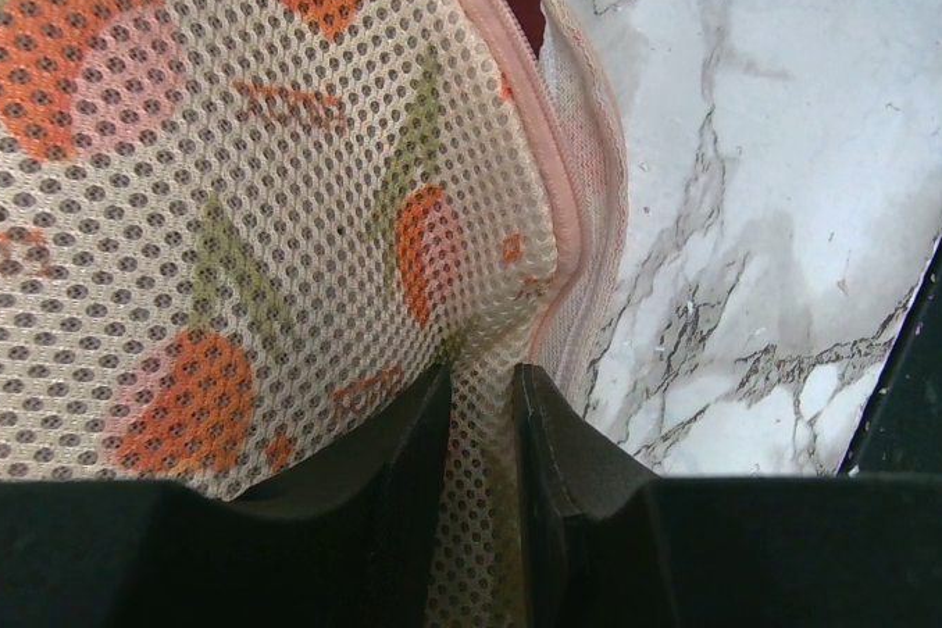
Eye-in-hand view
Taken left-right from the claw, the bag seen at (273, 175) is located 3.5cm left.
